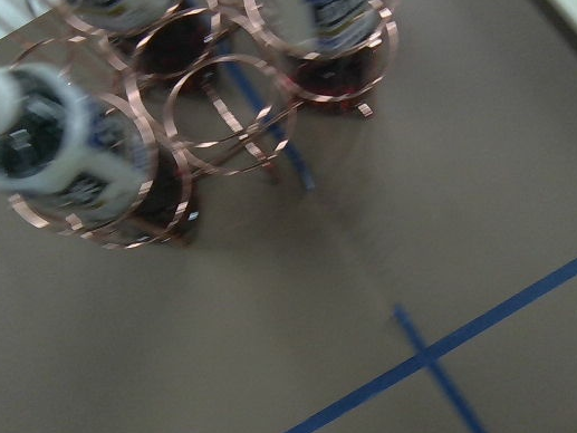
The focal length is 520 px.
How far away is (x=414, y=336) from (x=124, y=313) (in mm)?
209

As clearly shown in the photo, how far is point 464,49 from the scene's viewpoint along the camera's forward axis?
391 millimetres

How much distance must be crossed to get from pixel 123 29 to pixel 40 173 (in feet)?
0.490

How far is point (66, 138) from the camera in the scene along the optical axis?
254mm

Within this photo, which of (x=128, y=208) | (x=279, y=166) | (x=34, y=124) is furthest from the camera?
(x=279, y=166)

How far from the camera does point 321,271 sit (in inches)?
14.53

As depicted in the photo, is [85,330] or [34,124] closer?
[34,124]

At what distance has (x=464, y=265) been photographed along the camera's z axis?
1.170 feet

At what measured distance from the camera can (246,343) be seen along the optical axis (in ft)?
1.205

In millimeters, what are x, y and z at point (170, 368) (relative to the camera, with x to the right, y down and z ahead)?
(-84, 108, 371)

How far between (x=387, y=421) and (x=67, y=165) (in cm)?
25.2

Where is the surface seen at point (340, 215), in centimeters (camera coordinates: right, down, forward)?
(3.8, 0.0, 37.6)

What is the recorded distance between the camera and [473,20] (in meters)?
0.396

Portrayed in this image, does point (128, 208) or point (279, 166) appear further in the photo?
point (279, 166)

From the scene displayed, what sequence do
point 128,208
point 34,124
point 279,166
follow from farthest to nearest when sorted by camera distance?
point 279,166
point 128,208
point 34,124

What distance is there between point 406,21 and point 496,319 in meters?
0.233

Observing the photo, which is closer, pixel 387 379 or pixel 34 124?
pixel 34 124

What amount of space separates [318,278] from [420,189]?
98 mm

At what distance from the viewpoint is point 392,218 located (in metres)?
0.370

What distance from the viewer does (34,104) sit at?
25.7cm

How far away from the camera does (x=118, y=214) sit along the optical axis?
31.9 centimetres

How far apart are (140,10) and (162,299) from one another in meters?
0.199

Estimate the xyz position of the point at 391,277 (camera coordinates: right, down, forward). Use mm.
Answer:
(72, 43, 362)
